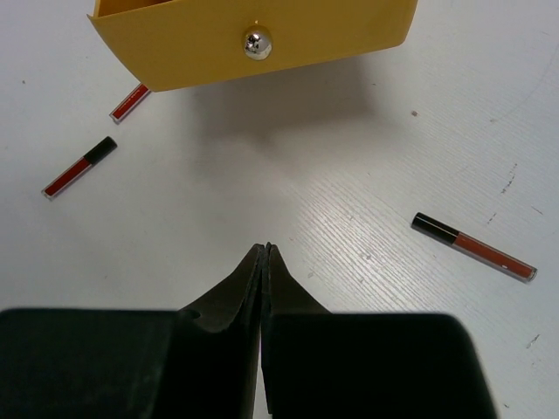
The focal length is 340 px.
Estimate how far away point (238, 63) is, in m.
0.271
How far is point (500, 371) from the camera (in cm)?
26.9
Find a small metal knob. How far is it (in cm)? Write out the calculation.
Pixel: (257, 38)
Endpoints: (244, 44), (271, 44)
Size in the image = 271 - 244 = 27 px
Real size ~ 1.9 cm
Distance = focal length * real size / size in the image = 340 * 1.9 / 27 = 23.9 cm
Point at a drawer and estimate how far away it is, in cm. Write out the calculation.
Pixel: (175, 44)
Endpoints: (107, 45), (395, 45)
Size in the image = 395 - 107 = 288 px
Real size ~ 21.7 cm
Distance = focal length * real size / size in the image = 340 * 21.7 / 288 = 25.6 cm
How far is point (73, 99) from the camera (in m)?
0.455
